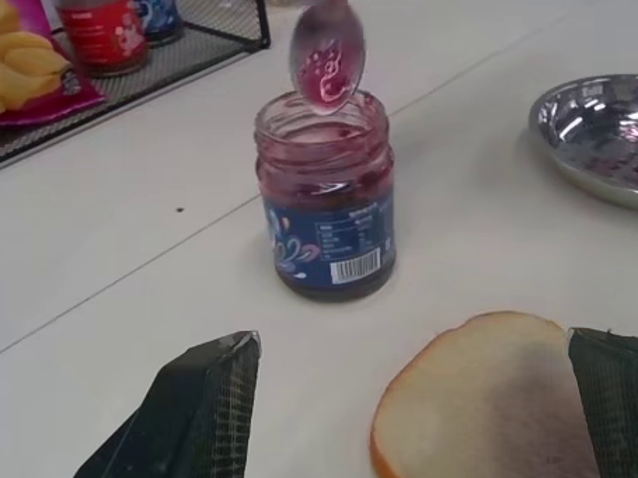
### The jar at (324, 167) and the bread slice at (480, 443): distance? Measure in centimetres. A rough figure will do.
11 centimetres

